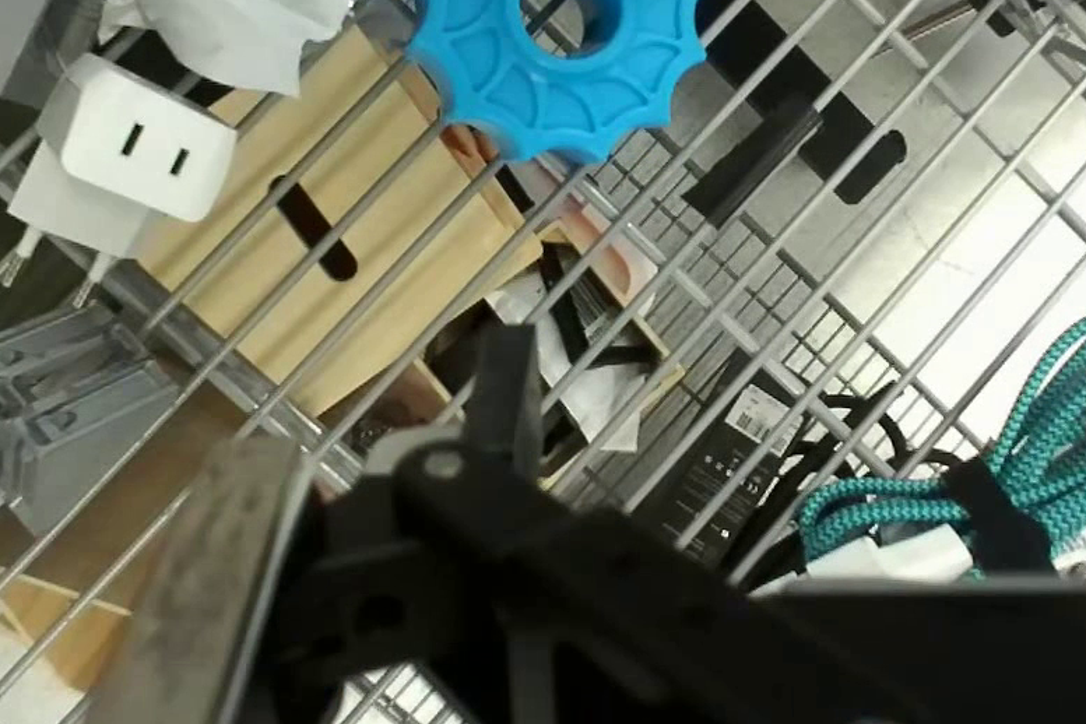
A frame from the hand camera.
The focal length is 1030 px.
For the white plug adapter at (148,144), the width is 1.2 in.
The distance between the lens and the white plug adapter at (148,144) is 10.3 in.
